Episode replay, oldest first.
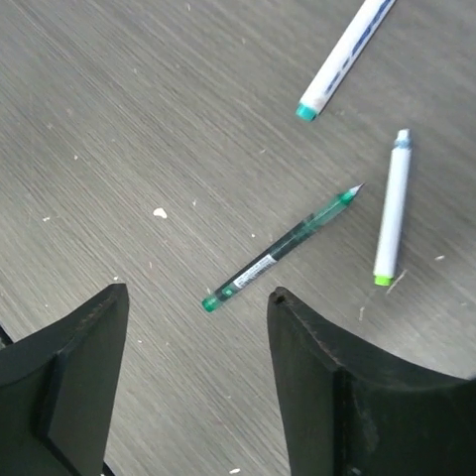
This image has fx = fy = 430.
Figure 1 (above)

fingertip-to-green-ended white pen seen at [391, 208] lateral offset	Right by 4.0 in.
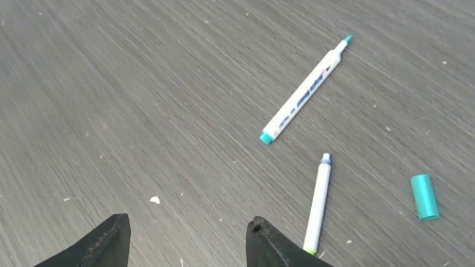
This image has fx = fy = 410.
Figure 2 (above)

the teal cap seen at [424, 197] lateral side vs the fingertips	Right.
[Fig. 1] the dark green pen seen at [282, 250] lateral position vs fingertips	Right by 1.9 in.
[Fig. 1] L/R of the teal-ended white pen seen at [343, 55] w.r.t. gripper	Right.
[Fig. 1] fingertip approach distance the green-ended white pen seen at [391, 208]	2.9 in.
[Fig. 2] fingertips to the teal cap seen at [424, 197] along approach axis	3.3 in.
